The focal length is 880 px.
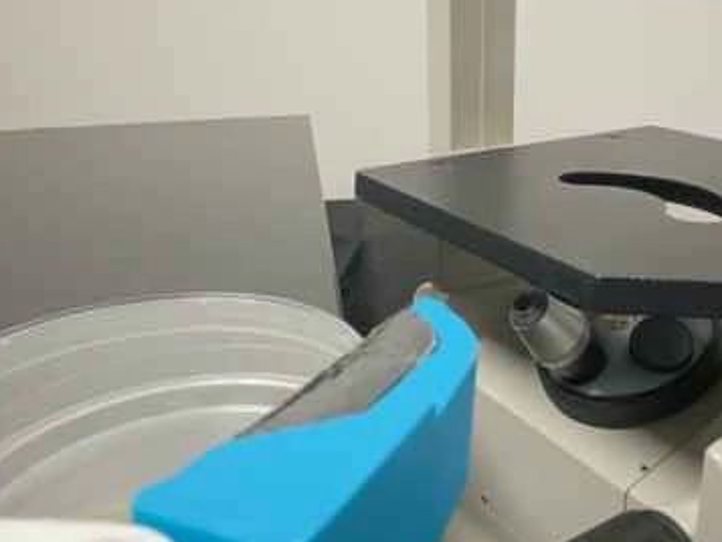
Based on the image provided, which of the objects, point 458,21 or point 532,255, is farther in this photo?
point 458,21

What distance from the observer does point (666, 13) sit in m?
0.916

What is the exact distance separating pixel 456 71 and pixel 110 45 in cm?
70.8

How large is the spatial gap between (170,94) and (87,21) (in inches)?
4.66

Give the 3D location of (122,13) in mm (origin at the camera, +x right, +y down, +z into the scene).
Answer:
(-271, -296, 1031)

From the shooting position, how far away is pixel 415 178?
14.85 inches

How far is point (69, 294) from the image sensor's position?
0.347 m

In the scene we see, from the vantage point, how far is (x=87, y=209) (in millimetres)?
461

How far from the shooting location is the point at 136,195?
0.486 meters

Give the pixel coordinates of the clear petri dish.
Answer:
[110, 373]

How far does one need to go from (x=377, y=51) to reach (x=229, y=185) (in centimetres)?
60.5

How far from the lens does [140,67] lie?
3.457ft

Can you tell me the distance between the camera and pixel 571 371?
341 millimetres

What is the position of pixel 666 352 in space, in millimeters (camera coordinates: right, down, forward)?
(118, 32, 333)

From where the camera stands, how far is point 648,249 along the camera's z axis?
27.7 cm

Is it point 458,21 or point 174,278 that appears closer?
point 174,278

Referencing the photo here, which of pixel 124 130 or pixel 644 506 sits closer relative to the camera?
pixel 644 506

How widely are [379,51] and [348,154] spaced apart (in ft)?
0.437
